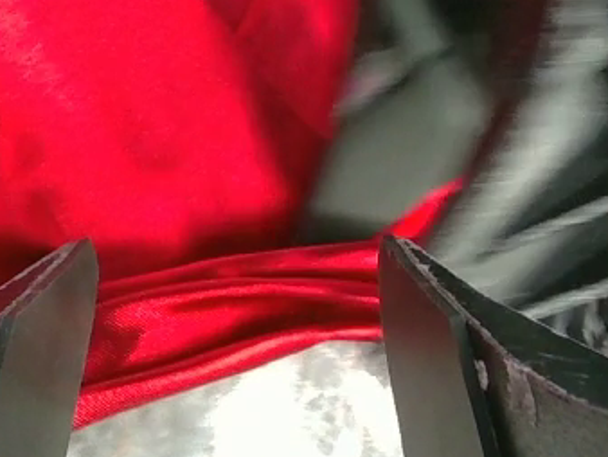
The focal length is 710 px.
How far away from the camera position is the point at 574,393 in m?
0.075

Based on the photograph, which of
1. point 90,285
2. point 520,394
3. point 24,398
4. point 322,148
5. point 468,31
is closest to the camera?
point 520,394

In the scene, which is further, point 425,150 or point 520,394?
point 425,150

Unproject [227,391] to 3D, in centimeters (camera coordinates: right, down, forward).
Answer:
(-2.1, 4.3, 19.3)

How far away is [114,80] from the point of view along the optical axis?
6.58 inches

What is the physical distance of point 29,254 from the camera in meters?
0.147

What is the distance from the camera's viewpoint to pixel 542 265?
173mm

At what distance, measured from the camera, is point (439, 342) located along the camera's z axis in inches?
4.22

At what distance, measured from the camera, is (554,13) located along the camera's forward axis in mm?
125

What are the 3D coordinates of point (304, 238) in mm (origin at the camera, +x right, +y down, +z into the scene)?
(0, 3, 207)

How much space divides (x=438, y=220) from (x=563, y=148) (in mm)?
30

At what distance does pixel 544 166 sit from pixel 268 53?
9.4cm

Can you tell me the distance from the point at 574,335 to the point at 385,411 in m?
0.196

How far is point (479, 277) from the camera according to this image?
0.168m

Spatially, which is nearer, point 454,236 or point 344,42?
point 454,236

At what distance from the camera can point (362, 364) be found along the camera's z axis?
245 millimetres

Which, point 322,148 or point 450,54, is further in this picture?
point 322,148

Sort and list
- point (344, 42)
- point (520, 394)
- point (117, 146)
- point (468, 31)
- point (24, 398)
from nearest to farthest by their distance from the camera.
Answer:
point (520, 394) < point (24, 398) < point (117, 146) < point (468, 31) < point (344, 42)

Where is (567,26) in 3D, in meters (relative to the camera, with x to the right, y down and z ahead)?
(0.047, -0.036, 0.126)

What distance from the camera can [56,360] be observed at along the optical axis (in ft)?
0.388

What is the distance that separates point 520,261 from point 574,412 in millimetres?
106

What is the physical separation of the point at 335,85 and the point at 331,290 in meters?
0.072

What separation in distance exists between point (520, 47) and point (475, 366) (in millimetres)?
71
